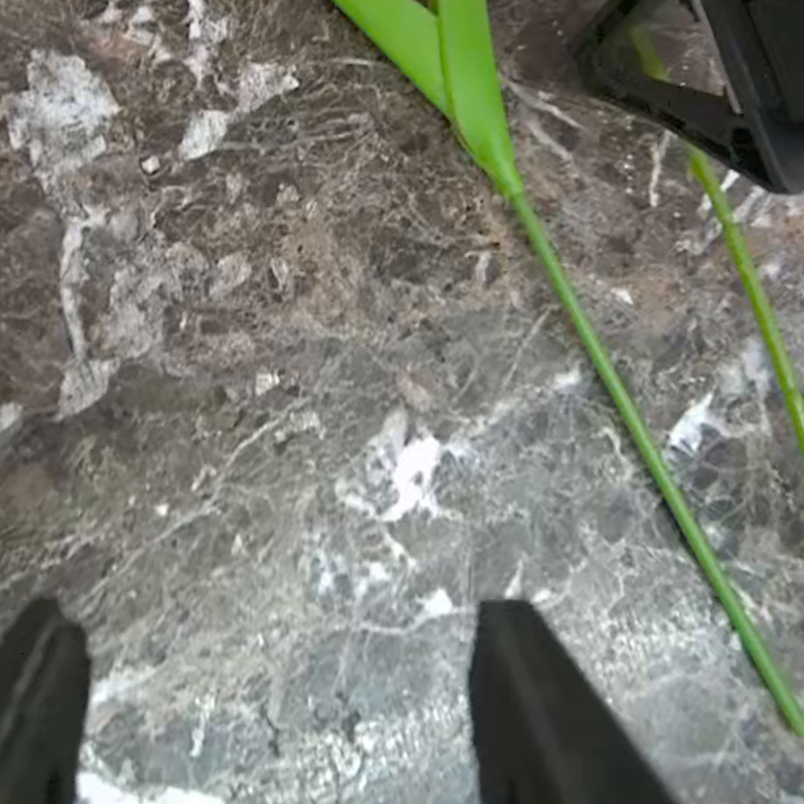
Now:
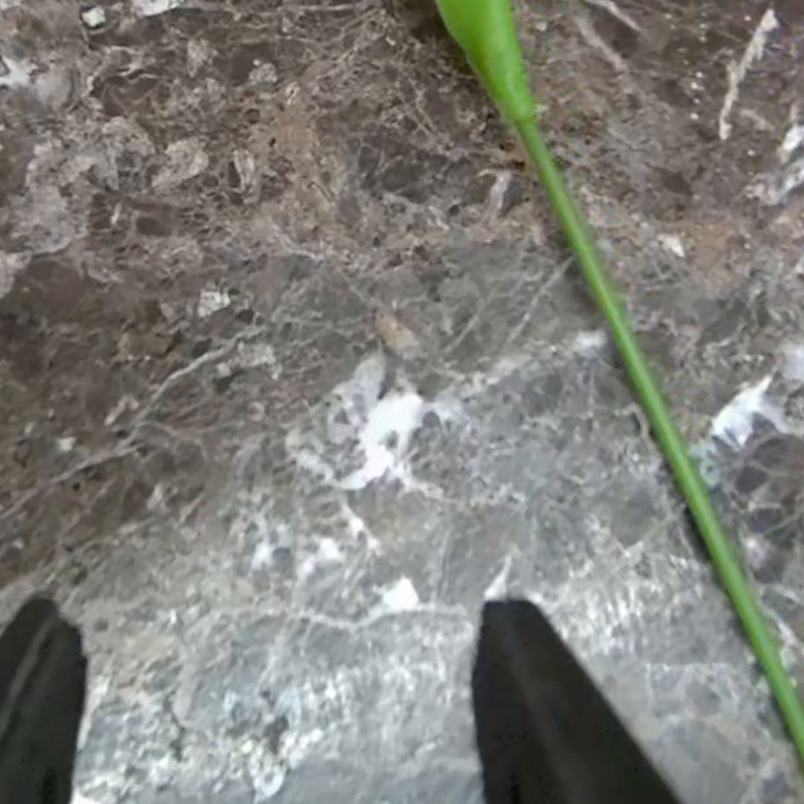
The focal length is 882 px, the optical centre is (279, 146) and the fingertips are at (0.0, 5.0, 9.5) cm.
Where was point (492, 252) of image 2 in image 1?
[481, 318]
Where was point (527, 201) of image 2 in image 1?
[505, 273]
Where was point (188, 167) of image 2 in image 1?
[236, 276]
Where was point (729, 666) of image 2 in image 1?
[705, 631]
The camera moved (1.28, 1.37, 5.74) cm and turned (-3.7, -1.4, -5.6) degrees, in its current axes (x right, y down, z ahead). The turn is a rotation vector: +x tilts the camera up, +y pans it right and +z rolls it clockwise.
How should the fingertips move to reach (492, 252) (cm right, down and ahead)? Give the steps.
Same point in image 1: (481, 318)
Lens distortion: small, but non-square pixels can throw off triangulation
Estimated depth: about 21.8 cm
Right of the camera = (x - centre x) * depth / focal length = (492 - 279) * 21.8 / 882 = 5.3 cm
Down from the camera = (y - centre y) * depth / focal length = (252 - 146) * 21.8 / 882 = 2.6 cm
Offset = (right, down, depth) - fingertips = (5.3, 2.6, 21.8) - (0.0, 5.0, 9.5) = (5.3, -2.4, 12.3) cm
Would closing now pinch that exact spot? no
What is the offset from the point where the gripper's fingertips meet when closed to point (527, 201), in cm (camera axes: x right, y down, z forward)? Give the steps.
Same point in image 1: (505, 273)
Lens distortion: small, but non-square pixels can throw off triangulation
Estimated depth: about 22.1 cm
Right of the camera = (x - centre x) * depth / focal length = (527 - 279) * 22.1 / 882 = 6.2 cm
Down from the camera = (y - centre y) * depth / focal length = (201 - 146) * 22.1 / 882 = 1.4 cm
Offset = (right, down, depth) - fingertips = (6.2, 1.4, 22.1) - (0.0, 5.0, 9.5) = (6.2, -3.6, 12.6) cm
Would closing now pinch that exact spot? no
